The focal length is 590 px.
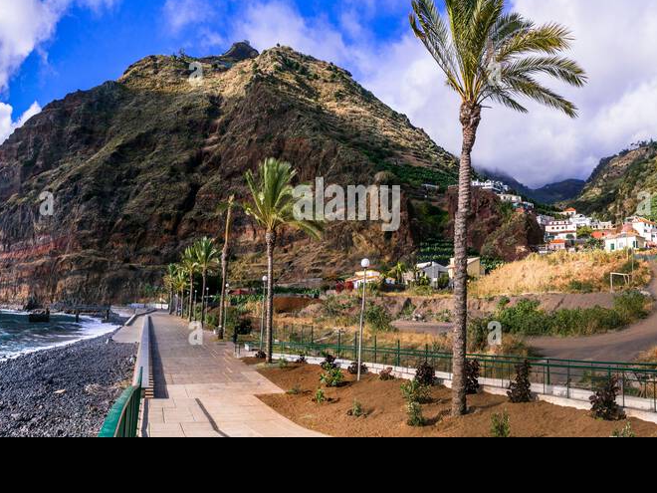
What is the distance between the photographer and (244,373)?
60.0 ft

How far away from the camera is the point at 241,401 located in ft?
44.2

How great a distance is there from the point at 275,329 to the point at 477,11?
2412 centimetres

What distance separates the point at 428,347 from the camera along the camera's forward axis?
19.1 metres

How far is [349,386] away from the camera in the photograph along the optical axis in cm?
1432

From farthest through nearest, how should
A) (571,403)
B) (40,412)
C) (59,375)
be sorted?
(59,375) > (40,412) > (571,403)

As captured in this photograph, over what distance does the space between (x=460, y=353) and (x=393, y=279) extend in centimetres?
5049

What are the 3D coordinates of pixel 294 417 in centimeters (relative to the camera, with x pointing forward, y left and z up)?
(1171, 68, -342)

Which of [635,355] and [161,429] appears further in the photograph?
[635,355]

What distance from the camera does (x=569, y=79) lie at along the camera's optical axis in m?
10.9

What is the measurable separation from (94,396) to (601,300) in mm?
22387

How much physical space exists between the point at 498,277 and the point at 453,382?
100 feet

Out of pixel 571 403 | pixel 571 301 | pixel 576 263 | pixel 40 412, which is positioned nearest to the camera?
pixel 571 403

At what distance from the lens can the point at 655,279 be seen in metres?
34.4

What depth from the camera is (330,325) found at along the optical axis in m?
33.0

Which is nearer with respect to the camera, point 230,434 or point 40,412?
point 230,434

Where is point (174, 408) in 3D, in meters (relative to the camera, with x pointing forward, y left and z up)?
(12.41, 3.23, -3.42)

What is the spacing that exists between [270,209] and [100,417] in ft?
39.0

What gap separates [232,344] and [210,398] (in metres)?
15.5

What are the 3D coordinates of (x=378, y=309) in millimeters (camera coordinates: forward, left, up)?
(33496, -2890, -3602)

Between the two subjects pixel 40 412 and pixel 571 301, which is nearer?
pixel 40 412

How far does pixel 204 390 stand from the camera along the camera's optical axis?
49.0 ft

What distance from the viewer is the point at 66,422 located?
14.3m
